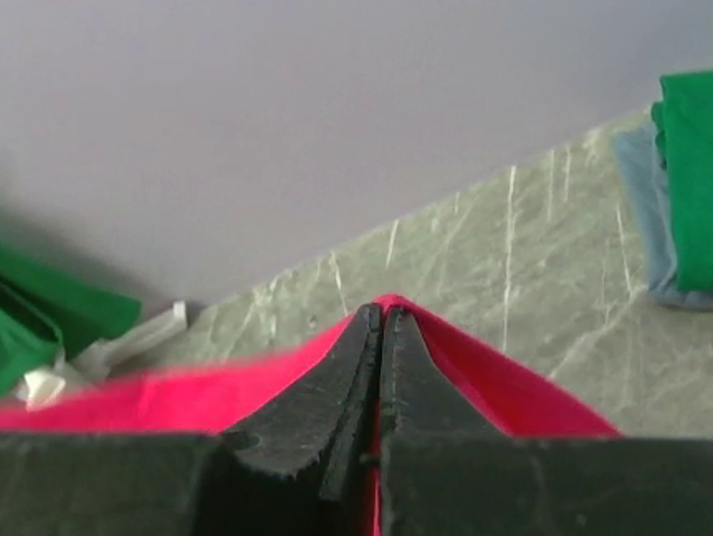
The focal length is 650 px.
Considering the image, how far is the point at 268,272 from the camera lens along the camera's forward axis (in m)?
0.843

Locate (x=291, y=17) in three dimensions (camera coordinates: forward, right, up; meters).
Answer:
(0.553, -0.055, 0.215)

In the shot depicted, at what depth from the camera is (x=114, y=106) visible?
2.053 feet

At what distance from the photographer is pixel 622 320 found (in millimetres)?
547

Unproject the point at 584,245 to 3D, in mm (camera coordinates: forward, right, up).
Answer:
(603, 217, 21)

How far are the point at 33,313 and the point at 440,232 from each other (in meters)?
0.472

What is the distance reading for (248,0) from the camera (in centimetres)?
54.1

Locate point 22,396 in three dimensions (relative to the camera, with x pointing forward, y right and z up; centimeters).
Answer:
(86.6, -42.5, -16.3)

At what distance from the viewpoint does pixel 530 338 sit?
0.591 m

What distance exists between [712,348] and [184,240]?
0.575m

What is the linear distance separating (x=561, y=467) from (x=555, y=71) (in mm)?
633

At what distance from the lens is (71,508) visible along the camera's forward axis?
3.3cm

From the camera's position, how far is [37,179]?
69.9 centimetres

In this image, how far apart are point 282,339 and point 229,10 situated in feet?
1.244

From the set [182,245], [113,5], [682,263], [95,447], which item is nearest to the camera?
[95,447]

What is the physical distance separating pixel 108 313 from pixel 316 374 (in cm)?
78.1

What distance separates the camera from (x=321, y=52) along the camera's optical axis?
1.911ft

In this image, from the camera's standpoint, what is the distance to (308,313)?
77.3 cm

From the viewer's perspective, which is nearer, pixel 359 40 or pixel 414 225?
pixel 359 40

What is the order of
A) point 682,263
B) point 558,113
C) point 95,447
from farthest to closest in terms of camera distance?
1. point 558,113
2. point 682,263
3. point 95,447

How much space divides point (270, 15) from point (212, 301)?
1.452 ft

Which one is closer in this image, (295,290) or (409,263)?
(409,263)

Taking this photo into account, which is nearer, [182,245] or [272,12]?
[272,12]
